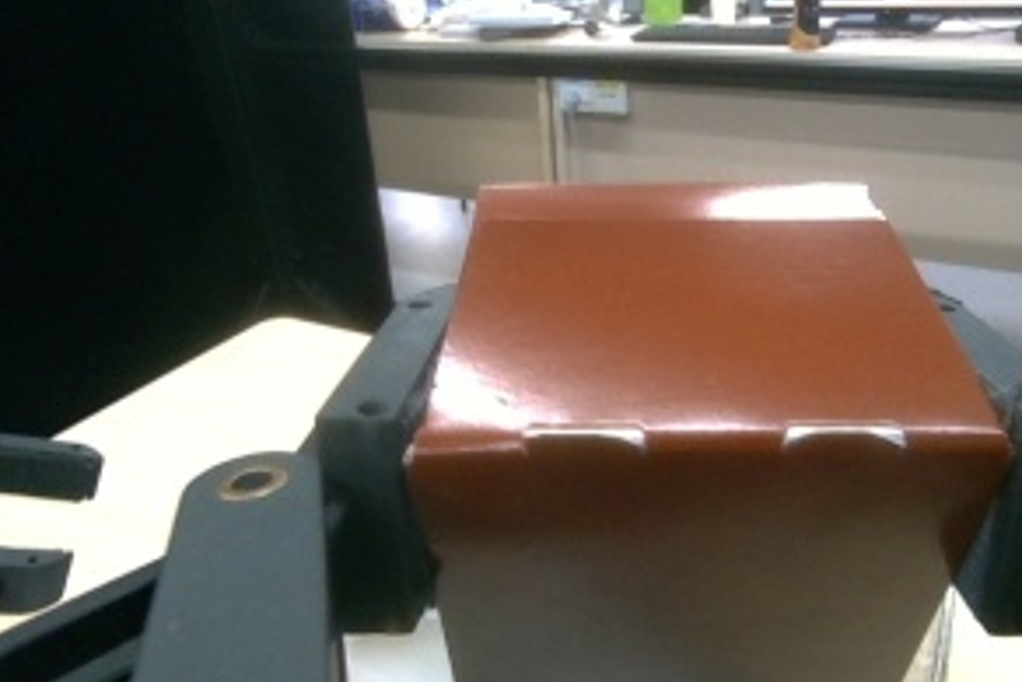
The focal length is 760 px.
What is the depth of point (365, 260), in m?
1.603
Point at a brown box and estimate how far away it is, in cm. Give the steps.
Position in the image: (708, 459)
Endpoints: (414, 444), (1009, 444)
Apparent size = 1009 - 414 = 595 px
True size ≈ 5.3 cm
Depth = focal length × true size / apparent size = 760 × 5.3 / 595 = 6.8 cm
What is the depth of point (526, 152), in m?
1.827
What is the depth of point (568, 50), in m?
1.219
